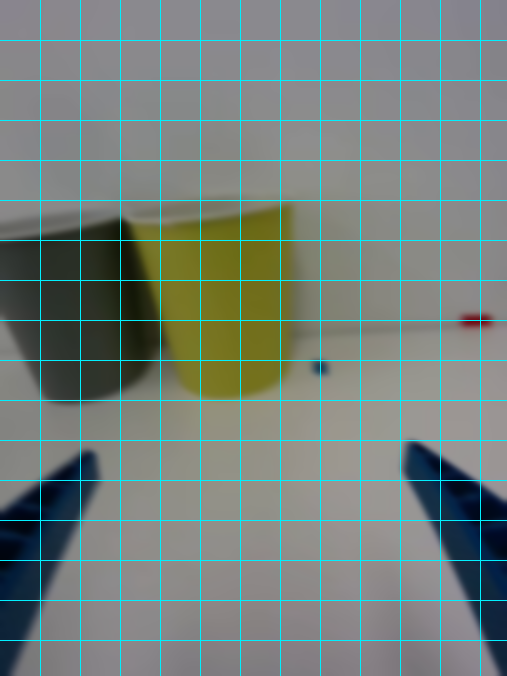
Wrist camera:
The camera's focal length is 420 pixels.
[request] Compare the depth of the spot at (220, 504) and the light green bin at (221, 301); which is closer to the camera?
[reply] The spot at (220, 504)
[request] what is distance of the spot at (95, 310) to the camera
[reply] 51.1 centimetres
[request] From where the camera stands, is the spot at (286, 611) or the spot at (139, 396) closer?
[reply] The spot at (286, 611)
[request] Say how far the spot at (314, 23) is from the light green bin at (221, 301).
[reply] 35.2 centimetres
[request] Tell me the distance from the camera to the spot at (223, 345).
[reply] 49.2 centimetres
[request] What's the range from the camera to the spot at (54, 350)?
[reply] 51.6 centimetres
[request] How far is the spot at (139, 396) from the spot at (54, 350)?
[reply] 12.3 centimetres
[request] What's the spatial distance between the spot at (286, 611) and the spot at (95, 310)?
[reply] 38.6 centimetres
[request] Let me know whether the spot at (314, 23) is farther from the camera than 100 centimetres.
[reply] No
